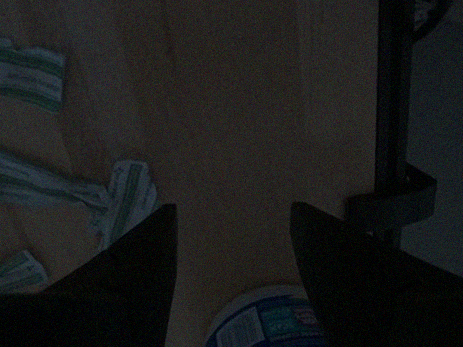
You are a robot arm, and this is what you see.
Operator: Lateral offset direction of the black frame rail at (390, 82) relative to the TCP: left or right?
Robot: Right
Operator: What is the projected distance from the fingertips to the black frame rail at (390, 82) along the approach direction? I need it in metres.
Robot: 0.107m
